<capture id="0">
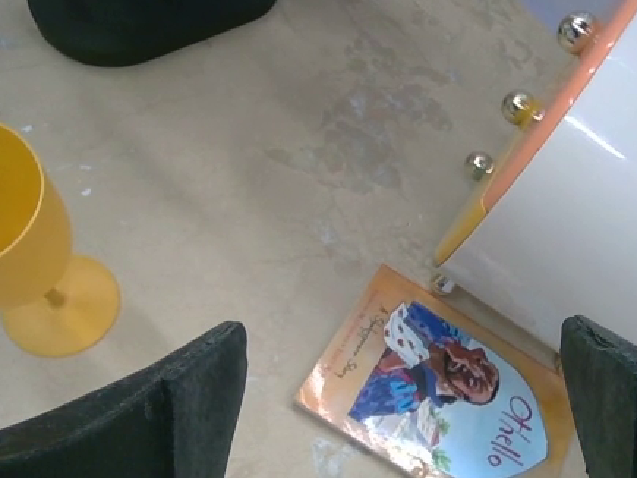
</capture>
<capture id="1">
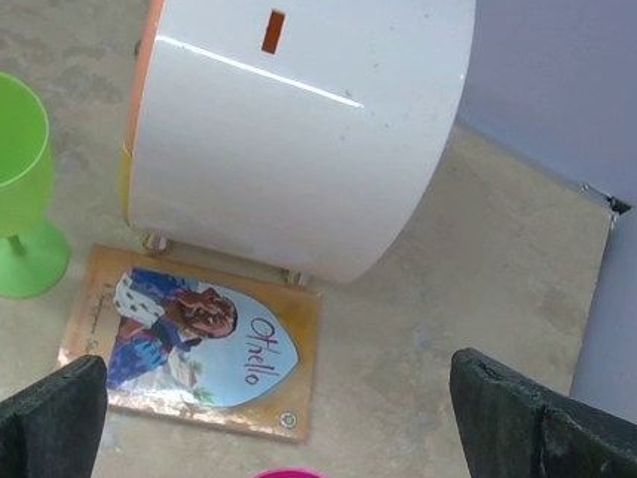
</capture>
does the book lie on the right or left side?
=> left
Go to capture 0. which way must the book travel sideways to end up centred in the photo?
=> left
